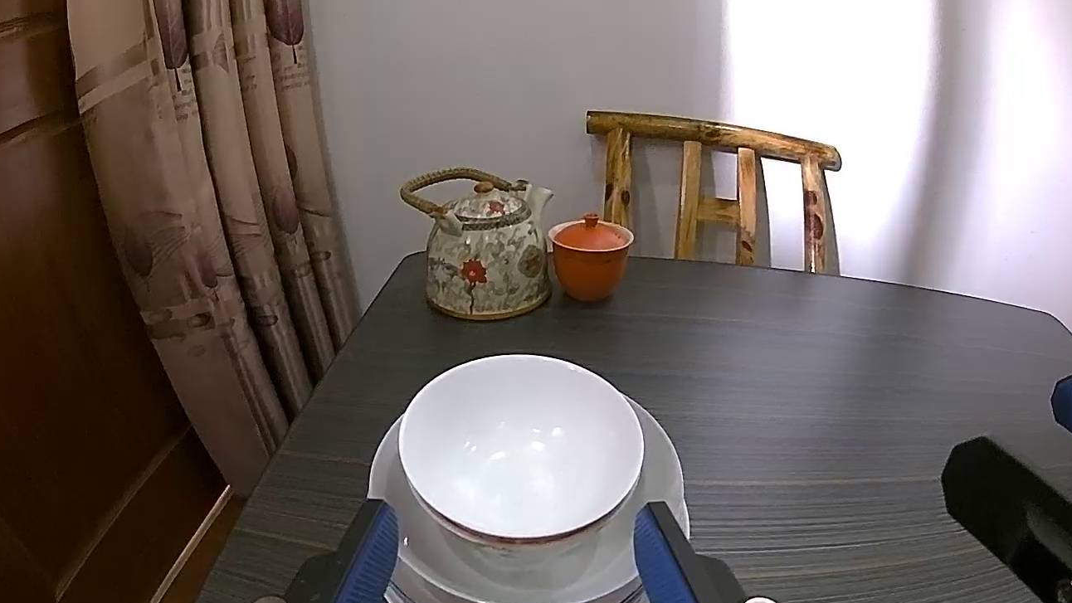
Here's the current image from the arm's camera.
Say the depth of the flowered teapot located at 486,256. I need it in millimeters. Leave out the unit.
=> 477
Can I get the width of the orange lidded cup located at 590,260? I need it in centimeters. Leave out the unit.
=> 8.0
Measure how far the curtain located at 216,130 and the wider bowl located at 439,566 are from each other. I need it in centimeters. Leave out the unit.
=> 70.0
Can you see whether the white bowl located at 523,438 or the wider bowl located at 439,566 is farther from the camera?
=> white bowl
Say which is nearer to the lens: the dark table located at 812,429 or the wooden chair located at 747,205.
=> dark table
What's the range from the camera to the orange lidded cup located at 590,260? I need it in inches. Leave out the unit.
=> 19.3
